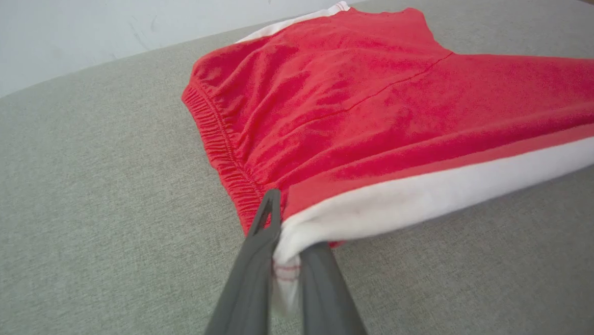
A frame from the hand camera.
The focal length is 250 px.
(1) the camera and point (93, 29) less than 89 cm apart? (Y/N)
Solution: Y
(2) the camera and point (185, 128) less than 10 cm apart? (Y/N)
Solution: N
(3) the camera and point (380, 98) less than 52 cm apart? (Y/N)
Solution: Y
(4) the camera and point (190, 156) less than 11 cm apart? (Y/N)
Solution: N
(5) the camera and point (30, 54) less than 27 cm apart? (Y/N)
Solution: N
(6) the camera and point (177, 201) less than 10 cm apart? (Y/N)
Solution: N
